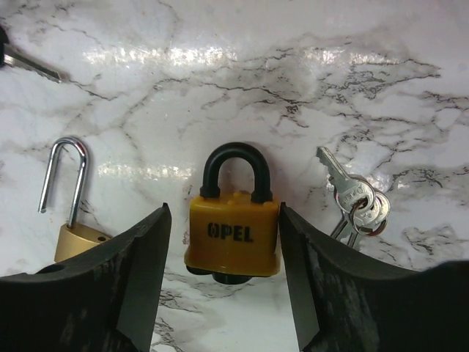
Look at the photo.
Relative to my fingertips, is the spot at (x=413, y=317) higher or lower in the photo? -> lower
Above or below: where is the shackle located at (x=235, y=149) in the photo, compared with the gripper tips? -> above
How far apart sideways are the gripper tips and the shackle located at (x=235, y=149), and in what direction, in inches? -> right 0.2
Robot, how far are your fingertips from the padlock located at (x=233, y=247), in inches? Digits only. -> 0.7
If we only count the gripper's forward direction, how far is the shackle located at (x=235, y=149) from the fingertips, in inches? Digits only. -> 0.9
